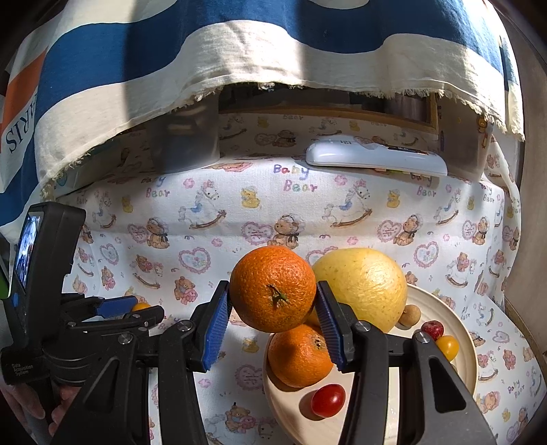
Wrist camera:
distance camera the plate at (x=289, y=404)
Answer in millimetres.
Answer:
114 millimetres
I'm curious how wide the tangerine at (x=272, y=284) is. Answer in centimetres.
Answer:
4.6 centimetres
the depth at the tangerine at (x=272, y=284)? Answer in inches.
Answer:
4.0 inches
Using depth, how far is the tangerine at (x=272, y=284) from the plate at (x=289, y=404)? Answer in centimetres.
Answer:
10.1 centimetres
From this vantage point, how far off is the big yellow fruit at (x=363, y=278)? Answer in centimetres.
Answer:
12.8 centimetres
